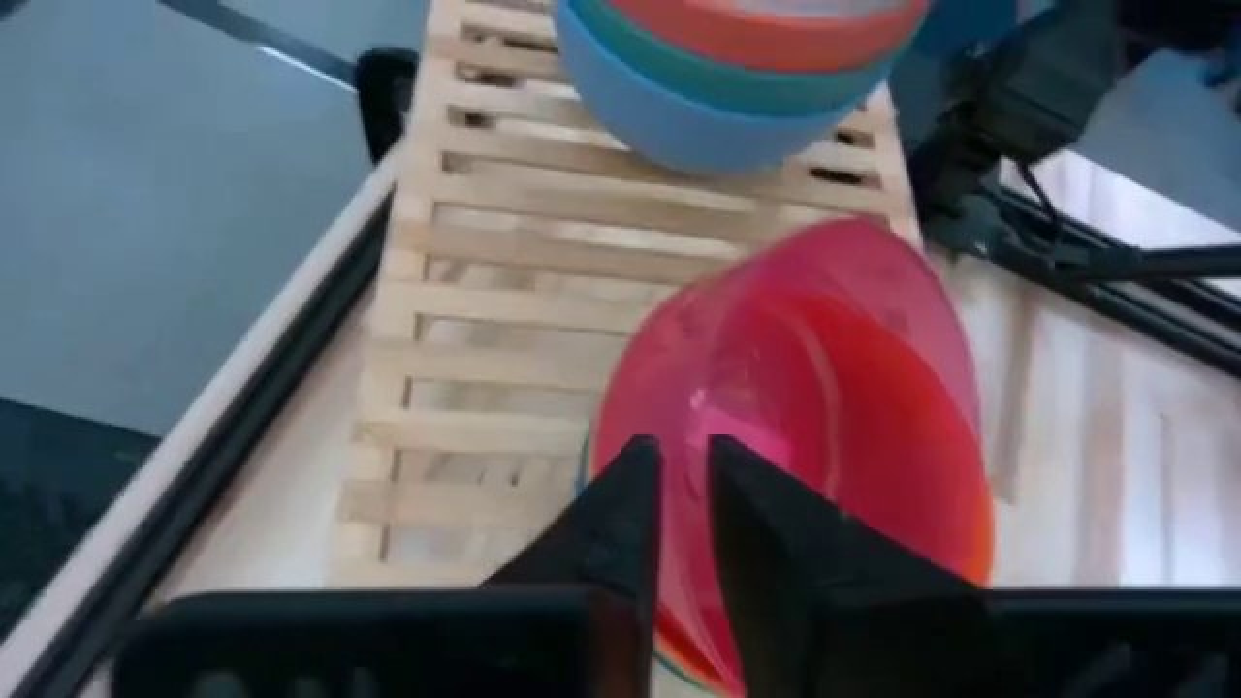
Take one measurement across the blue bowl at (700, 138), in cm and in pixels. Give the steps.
True size: about 10.3 cm
Opposite edges: (565, 68), (810, 143)
Size in pixels = sqrt((810 - 565)^2 + (143 - 68)^2) = 256 px
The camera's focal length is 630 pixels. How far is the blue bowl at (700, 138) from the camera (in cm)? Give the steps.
Depth = focal length * true size / size in pixels = 630 * 10.3 / 256 = 25.3 cm
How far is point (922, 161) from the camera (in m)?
0.49
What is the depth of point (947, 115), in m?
0.47
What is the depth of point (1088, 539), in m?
0.49
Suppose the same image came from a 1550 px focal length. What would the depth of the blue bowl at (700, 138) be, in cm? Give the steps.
Depth = focal length * true size / size in pixels = 1550 * 10.3 / 256 = 62.4 cm
